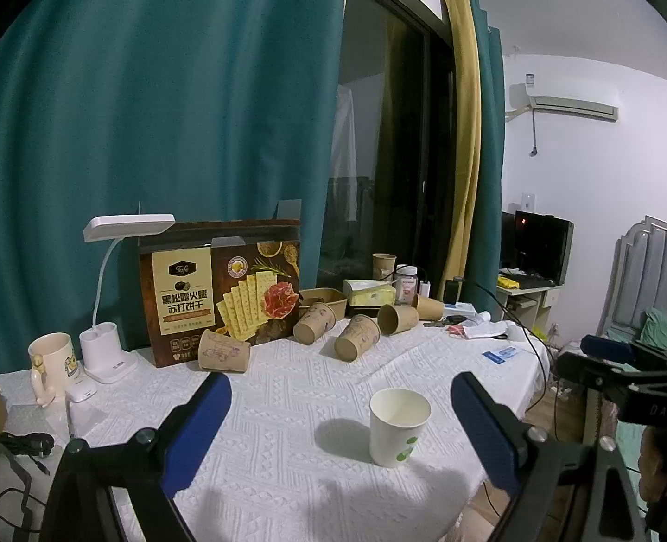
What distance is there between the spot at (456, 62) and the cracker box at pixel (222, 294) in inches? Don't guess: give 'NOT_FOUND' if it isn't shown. 56.9
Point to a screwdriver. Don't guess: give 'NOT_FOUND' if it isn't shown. NOT_FOUND
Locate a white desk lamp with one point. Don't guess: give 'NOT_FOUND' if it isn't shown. (111, 331)
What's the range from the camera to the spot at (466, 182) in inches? 44.1
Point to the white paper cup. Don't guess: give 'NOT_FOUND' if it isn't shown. (399, 427)
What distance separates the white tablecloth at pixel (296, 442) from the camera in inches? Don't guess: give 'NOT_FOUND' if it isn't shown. 12.7
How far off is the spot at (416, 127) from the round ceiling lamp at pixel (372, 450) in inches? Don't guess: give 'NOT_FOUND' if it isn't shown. NOT_FOUND
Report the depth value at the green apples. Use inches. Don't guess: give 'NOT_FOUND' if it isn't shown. NOT_FOUND
